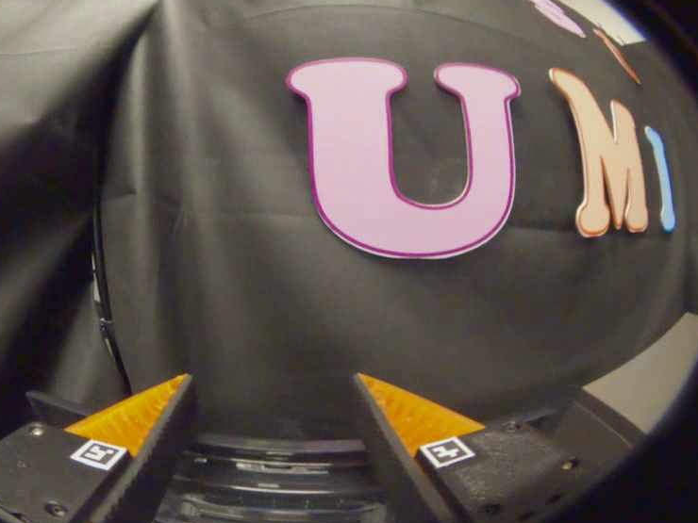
**distance from camera to the black cloth wall at (237,278) in cm? Round it. Answer in a sentence.**
The camera sees the black cloth wall at (237,278) at a depth of 37 cm.

**distance from camera to the surface at (483,79) in cm? Round it. Answer in a sentence.**
The camera sees the surface at (483,79) at a depth of 31 cm.

**distance from camera to the surface at (61,250) in cm? Round it. Answer in a sentence.**
The camera sees the surface at (61,250) at a depth of 22 cm.

**distance from camera to the surface at (281,68) in cm? Round it. Answer in a sentence.**
The camera sees the surface at (281,68) at a depth of 32 cm.

